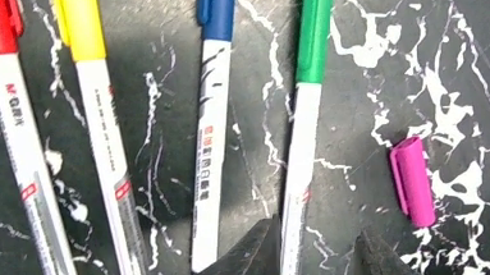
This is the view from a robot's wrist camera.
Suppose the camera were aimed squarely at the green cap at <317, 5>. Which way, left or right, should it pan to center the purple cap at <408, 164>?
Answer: Right.
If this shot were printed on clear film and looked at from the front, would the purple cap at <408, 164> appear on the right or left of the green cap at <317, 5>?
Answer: Right.
